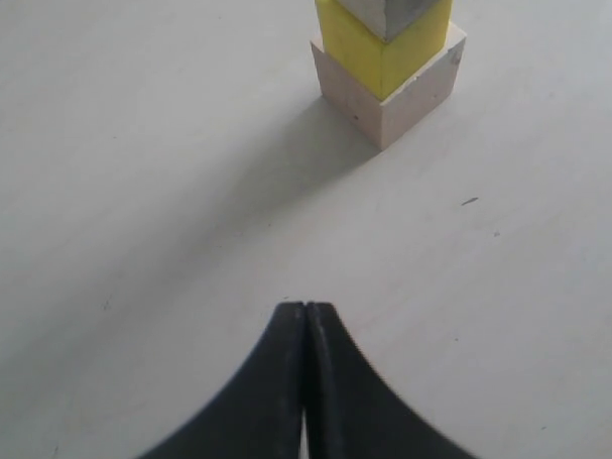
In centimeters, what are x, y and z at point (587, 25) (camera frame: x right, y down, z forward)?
(23.7, -17.2, 41.6)

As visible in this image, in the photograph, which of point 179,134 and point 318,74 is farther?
point 179,134

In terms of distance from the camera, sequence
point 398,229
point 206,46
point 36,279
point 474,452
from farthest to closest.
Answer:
point 206,46
point 36,279
point 398,229
point 474,452

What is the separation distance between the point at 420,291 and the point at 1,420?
344 millimetres

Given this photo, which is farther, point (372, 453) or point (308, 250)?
point (308, 250)

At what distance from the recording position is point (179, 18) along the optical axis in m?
0.477

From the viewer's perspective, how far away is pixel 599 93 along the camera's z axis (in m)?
0.400

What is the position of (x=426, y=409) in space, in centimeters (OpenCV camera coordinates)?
(8.6, 12.7, 36.0)

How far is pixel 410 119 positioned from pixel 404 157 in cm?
3.2

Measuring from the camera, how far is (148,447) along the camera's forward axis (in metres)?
0.381

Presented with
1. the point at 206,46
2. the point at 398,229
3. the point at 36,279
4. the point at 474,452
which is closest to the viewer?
the point at 474,452

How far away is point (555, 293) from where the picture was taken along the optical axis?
36.7 centimetres

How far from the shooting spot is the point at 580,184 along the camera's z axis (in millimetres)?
384

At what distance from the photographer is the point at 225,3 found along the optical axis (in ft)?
1.555

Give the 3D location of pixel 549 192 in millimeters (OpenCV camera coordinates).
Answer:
(188, -29, 386)

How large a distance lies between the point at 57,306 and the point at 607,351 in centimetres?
42.1

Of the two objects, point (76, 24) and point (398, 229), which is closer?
point (398, 229)

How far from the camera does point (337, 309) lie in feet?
1.268

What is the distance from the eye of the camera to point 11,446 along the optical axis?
396 millimetres

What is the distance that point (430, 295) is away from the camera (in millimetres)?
379

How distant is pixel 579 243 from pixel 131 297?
1.152 feet

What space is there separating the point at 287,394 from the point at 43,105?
1.598 ft

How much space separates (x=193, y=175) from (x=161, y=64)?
0.121 m
